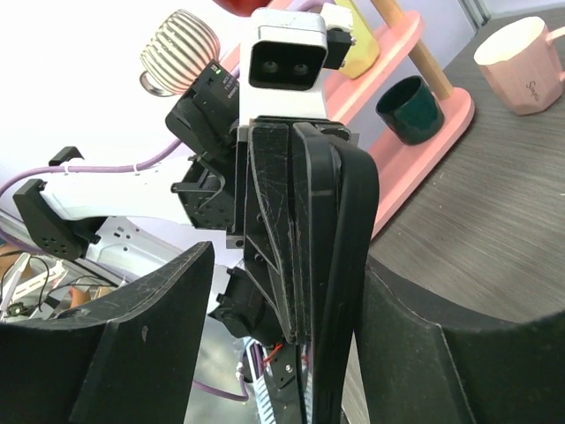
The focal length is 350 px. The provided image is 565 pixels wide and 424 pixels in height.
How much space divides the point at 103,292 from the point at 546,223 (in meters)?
0.832

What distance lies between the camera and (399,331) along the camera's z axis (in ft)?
0.263

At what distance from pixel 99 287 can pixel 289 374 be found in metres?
0.507

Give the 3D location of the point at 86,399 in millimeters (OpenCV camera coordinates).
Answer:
(-35, 33, 61)

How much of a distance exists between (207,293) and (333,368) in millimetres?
57

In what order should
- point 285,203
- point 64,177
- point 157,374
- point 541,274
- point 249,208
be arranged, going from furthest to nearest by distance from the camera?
point 64,177 > point 541,274 > point 249,208 > point 285,203 > point 157,374

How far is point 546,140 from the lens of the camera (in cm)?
45.3

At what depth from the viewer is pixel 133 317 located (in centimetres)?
7.2

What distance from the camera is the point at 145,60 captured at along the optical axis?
446 mm

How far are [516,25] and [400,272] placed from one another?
37.2cm

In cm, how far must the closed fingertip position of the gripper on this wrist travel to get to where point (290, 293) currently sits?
4.0

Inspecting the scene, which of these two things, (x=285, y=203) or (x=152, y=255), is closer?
(x=285, y=203)

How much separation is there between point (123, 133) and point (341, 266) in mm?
733

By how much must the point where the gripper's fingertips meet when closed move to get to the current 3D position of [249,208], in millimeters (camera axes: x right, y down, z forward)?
(-19, -20, 74)

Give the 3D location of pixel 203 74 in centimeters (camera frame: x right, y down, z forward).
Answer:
(-6.2, -10.5, 26.5)

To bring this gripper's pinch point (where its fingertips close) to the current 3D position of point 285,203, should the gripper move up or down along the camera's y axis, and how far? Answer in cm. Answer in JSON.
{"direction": "up", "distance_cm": 2.2}

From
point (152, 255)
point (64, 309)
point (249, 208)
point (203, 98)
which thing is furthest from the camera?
point (64, 309)

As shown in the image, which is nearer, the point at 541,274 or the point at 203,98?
the point at 203,98

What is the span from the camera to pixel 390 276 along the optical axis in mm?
104

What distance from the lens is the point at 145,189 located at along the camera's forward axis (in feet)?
1.190

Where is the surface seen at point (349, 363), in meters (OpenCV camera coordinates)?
(0.088, 0.206, 0.466)

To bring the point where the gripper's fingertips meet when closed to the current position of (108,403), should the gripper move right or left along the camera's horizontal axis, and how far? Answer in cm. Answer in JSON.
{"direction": "left", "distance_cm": 3.2}

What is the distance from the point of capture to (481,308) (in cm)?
38.1

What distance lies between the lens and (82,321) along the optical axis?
6.3 cm

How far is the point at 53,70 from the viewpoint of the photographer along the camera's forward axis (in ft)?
2.128

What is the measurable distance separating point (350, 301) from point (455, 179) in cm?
48.5
